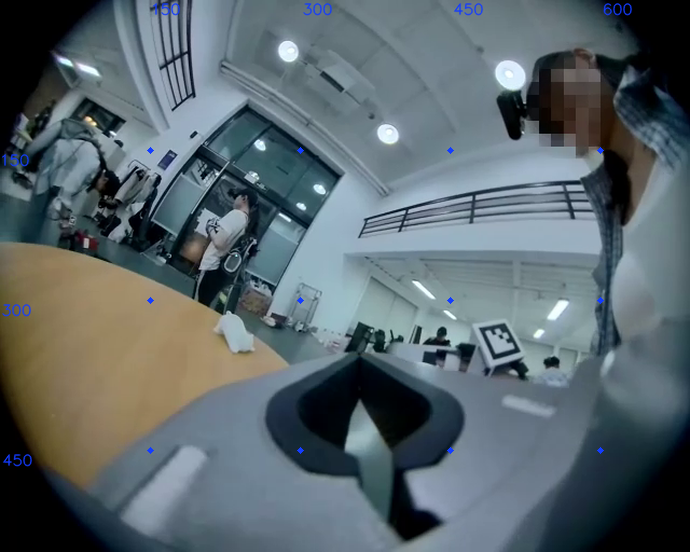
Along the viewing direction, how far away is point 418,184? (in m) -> approx. 2.99 m
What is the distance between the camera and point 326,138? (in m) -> approx. 2.80 m
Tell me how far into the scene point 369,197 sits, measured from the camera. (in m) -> approx. 3.57 m
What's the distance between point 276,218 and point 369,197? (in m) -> approx. 2.09 m
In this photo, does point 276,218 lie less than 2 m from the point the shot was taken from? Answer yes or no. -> no
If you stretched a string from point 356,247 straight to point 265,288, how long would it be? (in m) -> approx. 1.88 m
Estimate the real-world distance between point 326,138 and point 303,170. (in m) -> approx. 0.84 m
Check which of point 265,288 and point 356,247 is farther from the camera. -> point 356,247
